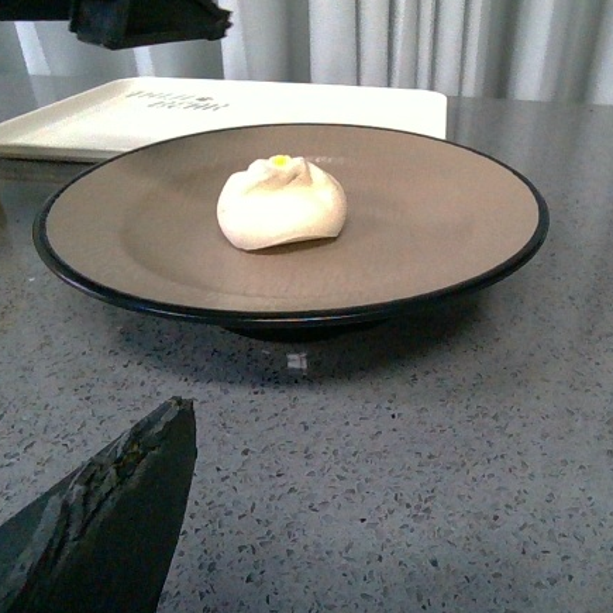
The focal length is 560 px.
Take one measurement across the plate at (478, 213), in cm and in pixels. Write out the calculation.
Real span ≈ 20.0 cm
Edge pixels: (33, 232), (547, 232)
Span in pixels = 547 - 33 = 514 px
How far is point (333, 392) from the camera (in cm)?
21.6
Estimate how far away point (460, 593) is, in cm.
14.8
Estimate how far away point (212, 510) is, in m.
0.168
